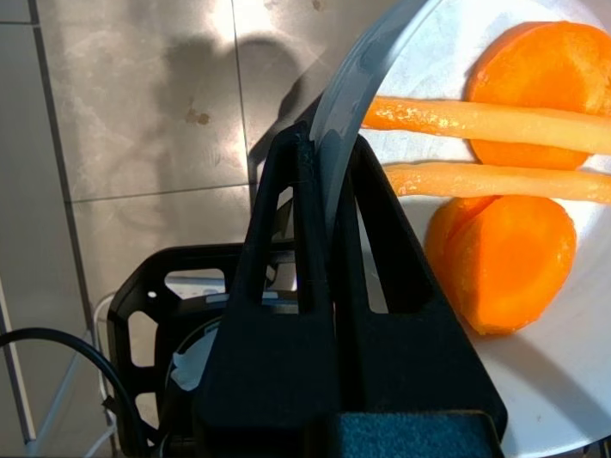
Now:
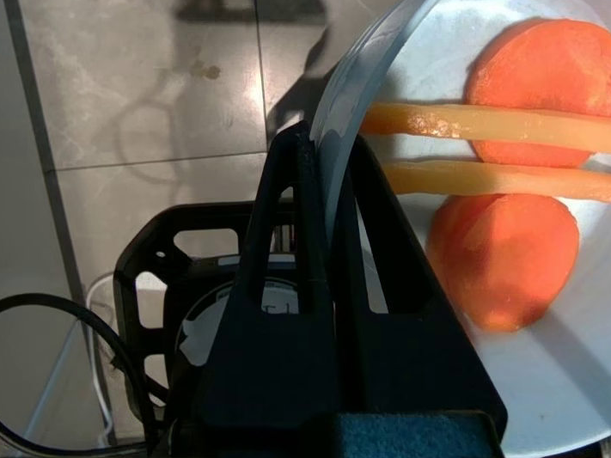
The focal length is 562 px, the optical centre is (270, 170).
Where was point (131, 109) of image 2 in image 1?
[136, 150]
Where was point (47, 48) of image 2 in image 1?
[68, 101]
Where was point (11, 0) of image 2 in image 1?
[41, 63]
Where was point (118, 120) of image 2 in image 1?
[124, 159]
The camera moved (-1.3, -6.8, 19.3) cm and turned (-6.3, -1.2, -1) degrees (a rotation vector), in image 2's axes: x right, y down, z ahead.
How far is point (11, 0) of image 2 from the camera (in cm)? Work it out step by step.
In image 1: (41, 63)
Lens distortion: small
Without the rotation = (41, 63) rotated by (6.3, 1.2, 1) degrees = (51, -5)
Parallax in x = 51 - 11 = 40 px
Pixels from centre = 51 - 270 = -219 px
Depth = (focal length * move right - pixels from centre * move ahead) / parallax = (562 * (-1.3) - (-219) * 19.3) / 40 = (-730.6 - (-4226.7)) / 40 = 3496.1 / 40 = 87.4 cm
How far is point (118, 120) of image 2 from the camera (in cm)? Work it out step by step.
In image 1: (124, 159)
Lens distortion: small
Without the rotation = (124, 159) rotated by (6.3, 1.2, 1) degrees = (136, 95)
Parallax in y = 95 - 120 = -25 px
Pixels from centre = 95 - 170 = -75 px
Depth = (focal length * move down - pixels from centre * move ahead) / parallax = (562 * (-6.8) - (-75) * 19.3) / (-25) = (-3821.6 - (-1447.5)) / (-25) = -2374.1 / (-25) = 95.0 cm
